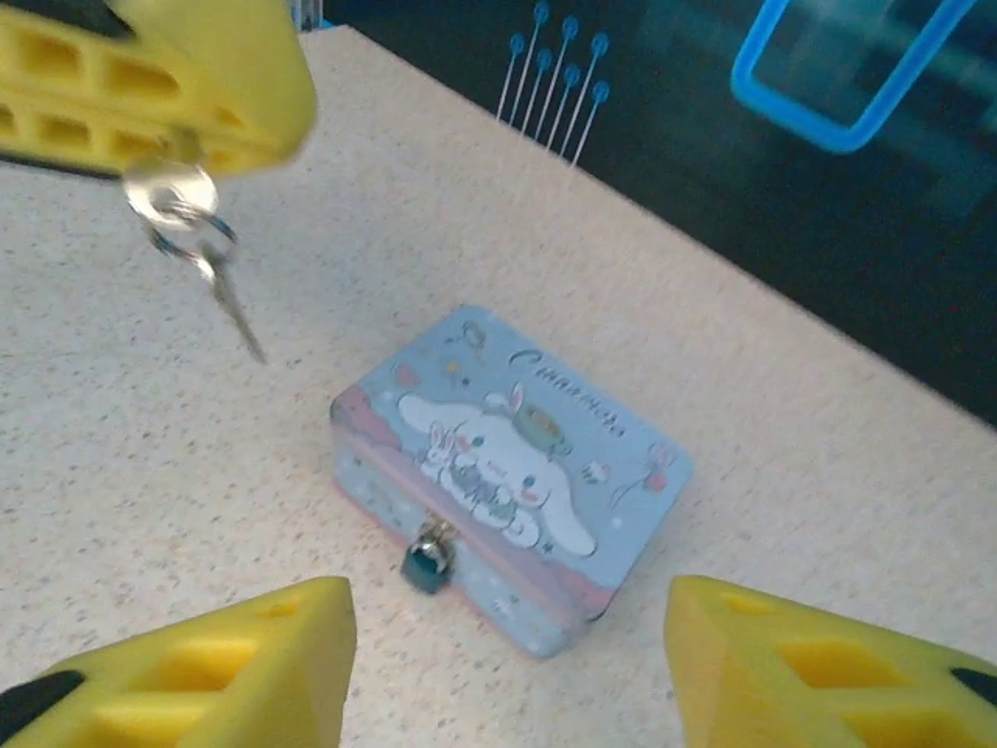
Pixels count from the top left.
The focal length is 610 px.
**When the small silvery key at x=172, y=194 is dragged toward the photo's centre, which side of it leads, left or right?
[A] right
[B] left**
[A]

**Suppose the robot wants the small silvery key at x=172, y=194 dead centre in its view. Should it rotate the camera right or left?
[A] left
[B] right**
[A]

